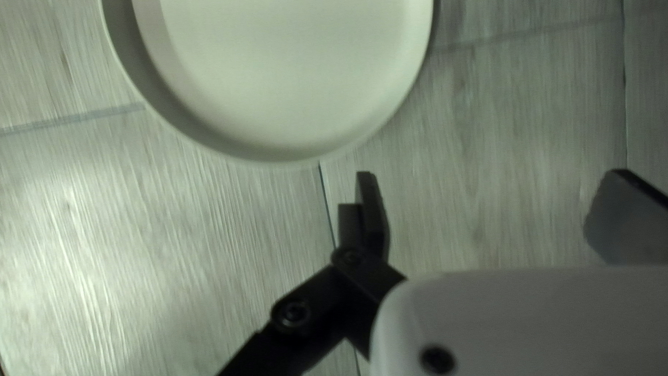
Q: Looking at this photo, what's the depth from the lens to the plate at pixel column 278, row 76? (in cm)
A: 31.7
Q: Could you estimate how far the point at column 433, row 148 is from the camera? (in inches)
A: 13.9
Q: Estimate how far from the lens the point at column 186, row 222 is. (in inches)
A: 13.0
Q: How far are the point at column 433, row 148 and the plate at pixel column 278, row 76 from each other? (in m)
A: 0.156
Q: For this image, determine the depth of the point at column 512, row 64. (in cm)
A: 34.8
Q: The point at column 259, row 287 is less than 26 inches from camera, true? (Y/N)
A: Y
